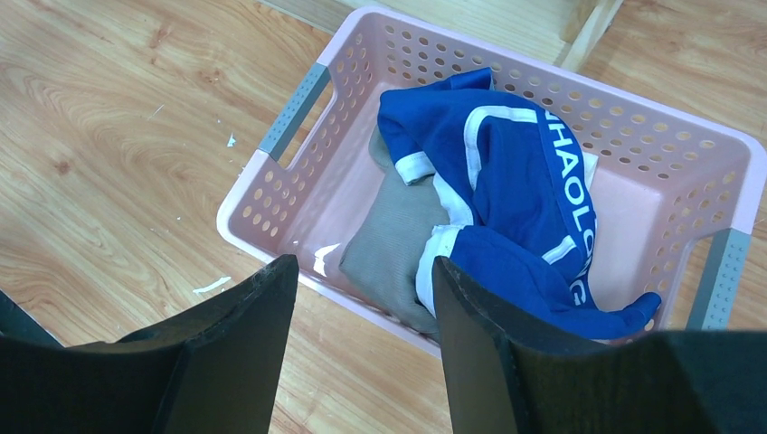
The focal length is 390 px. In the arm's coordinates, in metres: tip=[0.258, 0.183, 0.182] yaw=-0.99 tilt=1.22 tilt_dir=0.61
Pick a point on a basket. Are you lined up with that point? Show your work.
Basket: pixel (294, 117)
Where the gripper would land if lowered vertically: (388, 305)
Gap right in the image ≈ -0.063 m
Gap up in the image ≈ 0.126 m
Image right, in the arm's axes = (cos(yaw), sin(yaw)) = (cos(-0.99), sin(-0.99)) = (0.549, -0.836)
Image up, in the arm's axes = (-sin(yaw), cos(yaw)) = (0.836, 0.549)
Move = gap right × image right + gap up × image up = -0.063 × (0.549, -0.836) + 0.126 × (0.836, 0.549) = (0.071, 0.122) m
Goal = tip + move = (0.258, 0.183) + (0.071, 0.122) = (0.329, 0.305) m
Length of the move = √(0.071² + 0.122²) = 0.141 m
Lined up (within 0.02 m)? 0.141 ≥ 0.02, so no
